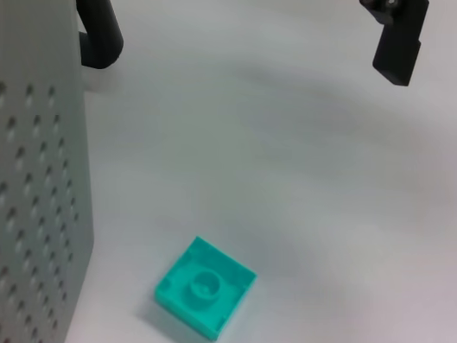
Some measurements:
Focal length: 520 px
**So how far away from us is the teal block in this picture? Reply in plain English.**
Estimated at 220 millimeters.

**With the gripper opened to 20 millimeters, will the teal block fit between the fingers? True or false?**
false

